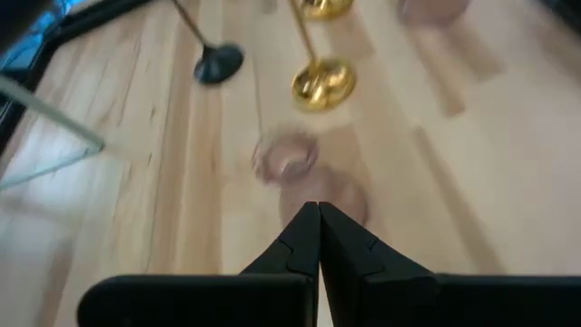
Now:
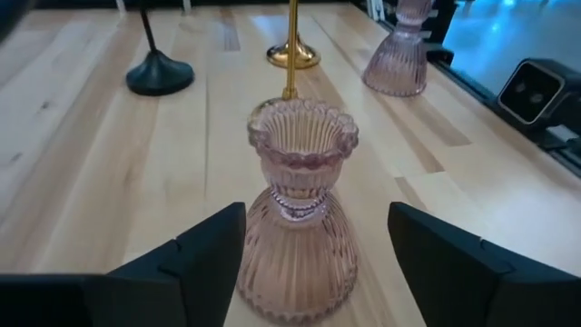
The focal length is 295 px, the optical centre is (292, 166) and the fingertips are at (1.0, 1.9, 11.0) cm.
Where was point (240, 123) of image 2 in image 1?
[284, 93]
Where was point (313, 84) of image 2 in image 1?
[347, 33]
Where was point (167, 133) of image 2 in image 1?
[231, 117]
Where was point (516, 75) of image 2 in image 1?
out of view
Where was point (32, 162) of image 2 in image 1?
[158, 161]
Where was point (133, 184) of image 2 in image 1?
[217, 171]
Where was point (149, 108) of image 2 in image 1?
[215, 97]
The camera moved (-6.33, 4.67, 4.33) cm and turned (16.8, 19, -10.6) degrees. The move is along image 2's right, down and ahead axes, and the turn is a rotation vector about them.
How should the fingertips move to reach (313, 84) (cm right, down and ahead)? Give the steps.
In image 1: (347, 33)
Lens distortion: small
Without the rotation = (347, 33) rotated by (-16.8, -19, 10.6) degrees = (261, 131)
Shift in x = 261 - 313 = -52 px
Pixels from centre = 261 - 292 = -31 px
Depth = (focal length · move right - pixels from centre · move ahead) / shift = (295 · (-6.33) - (-31) · 4.33) / (-52) = (-1867.35 - (-134.23)) / (-52) = -1733.12 / (-52) = 33.3 cm
Right of the camera = (x - centre x) · depth / focal length = (313 - 292) · 33.3 / 295 = 2.4 cm
Down from the camera = (y - centre y) · depth / focal length = (84 - 166) · 33.3 / 295 = -9.3 cm
Offset = (right, down, depth) - fingertips = (2.4, -9.3, 33.3) - (1.0, 1.9, 11.0) = (1.4, -11.2, 22.3) cm
Is that point where the fingertips would close? no
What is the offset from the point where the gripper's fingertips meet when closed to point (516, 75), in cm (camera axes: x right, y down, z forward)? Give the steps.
In image 1: out of view, so can't triangulate
Depth ≈ 26.5 cm
Right of the camera ≈ 20.5 cm
Down from the camera ≈ -8.3 cm
Offset = (right, down, depth) - fingertips = (20.5, -8.3, 26.5) - (1.0, 1.9, 11.0) = (19.5, -10.2, 15.5) cm
Is that point where the fingertips would close? no
